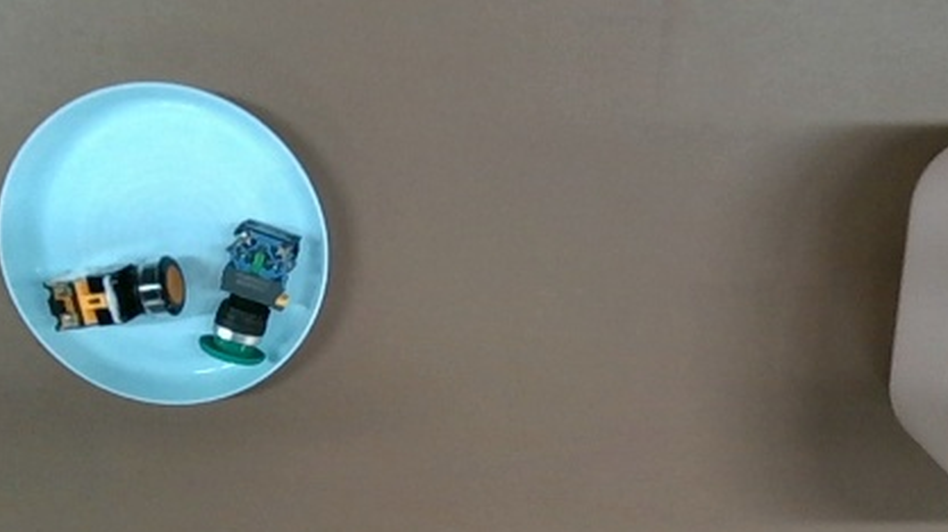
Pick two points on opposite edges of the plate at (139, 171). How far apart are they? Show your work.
True size: about 18.4 cm
Opposite edges: (163, 82), (163, 403)
Size in pixels = 403 - 82 = 321 px
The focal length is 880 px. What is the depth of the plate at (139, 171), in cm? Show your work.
Depth = focal length * true size / size in pixels = 880 * 18.4 / 321 = 50.4 cm
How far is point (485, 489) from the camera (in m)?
0.561
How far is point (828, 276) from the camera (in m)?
0.535
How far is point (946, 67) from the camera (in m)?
0.506
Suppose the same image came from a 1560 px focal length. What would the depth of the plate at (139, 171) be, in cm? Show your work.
Depth = focal length * true size / size in pixels = 1560 * 18.4 / 321 = 89.4 cm
